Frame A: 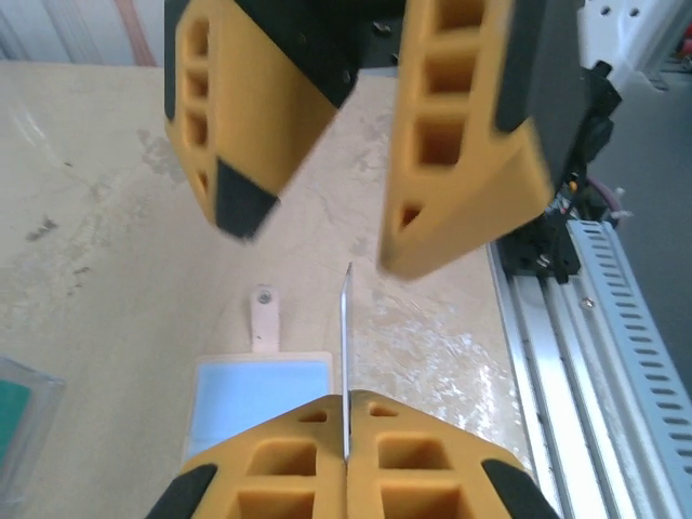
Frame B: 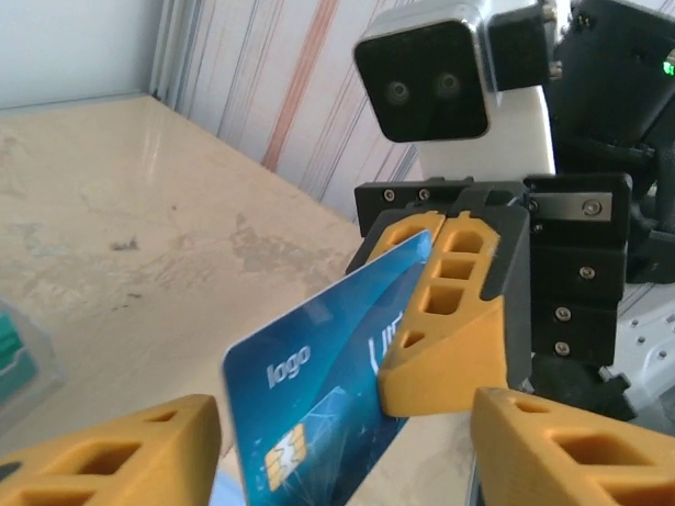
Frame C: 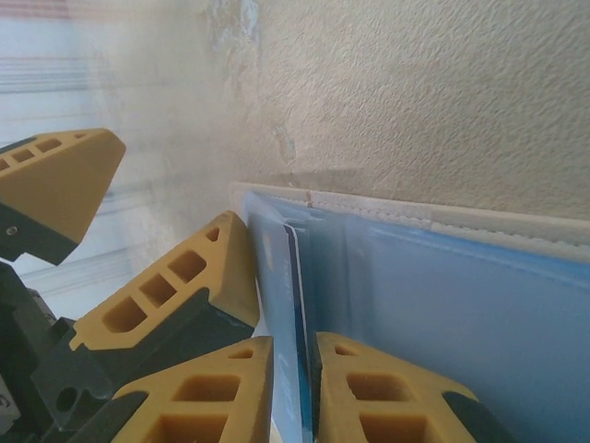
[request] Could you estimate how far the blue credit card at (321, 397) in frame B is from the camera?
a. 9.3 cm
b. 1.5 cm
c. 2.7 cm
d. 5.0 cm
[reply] a
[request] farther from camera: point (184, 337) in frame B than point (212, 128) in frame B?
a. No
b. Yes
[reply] a
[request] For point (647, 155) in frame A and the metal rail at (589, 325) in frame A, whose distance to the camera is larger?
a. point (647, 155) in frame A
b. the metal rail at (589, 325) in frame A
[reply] a
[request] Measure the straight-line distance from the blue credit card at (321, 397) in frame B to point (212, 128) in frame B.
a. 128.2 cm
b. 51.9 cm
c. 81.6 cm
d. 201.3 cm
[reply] c
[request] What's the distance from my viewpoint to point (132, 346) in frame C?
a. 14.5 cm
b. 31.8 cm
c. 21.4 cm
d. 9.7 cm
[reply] d
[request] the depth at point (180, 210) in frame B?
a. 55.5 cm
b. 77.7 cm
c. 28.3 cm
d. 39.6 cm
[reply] a
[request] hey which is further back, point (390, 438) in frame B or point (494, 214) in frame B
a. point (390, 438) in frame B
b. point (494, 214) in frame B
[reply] b
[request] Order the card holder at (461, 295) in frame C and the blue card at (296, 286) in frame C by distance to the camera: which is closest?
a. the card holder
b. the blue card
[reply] a
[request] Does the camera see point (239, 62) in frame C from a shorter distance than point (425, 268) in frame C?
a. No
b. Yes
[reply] a
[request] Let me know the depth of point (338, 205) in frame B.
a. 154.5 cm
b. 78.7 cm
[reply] b
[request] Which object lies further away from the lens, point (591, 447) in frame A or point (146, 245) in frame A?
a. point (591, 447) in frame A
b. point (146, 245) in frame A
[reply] b
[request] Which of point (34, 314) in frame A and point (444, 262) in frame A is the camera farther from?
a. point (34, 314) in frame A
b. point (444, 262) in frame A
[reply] a
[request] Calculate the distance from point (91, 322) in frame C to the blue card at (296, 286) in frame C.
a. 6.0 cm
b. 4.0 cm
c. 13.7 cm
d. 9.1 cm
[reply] a
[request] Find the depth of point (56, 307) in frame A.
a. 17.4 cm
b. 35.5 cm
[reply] b
